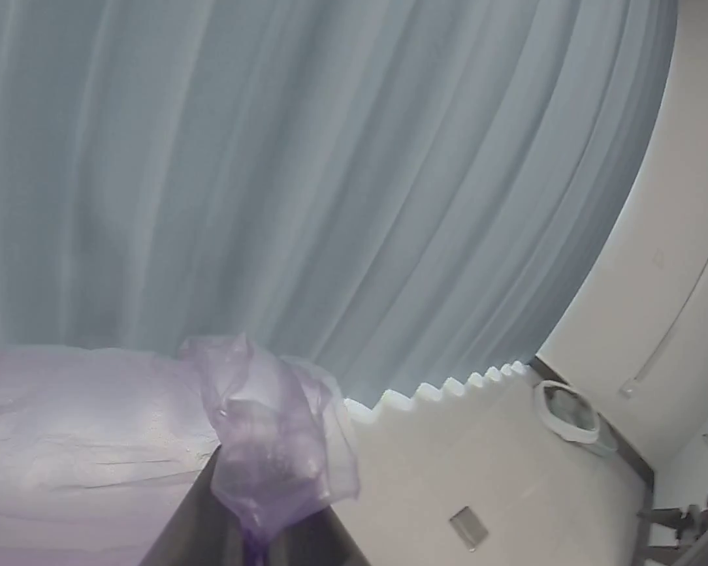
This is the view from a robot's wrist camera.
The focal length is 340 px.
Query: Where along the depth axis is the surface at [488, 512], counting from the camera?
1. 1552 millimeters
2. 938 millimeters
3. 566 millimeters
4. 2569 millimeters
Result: 2
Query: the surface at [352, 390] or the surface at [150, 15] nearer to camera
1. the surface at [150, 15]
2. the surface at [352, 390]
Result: 1
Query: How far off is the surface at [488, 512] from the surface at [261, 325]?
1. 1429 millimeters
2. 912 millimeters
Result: 2
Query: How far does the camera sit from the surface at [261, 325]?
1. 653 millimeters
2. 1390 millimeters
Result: 1
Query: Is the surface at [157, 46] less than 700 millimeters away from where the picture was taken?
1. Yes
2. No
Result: 1
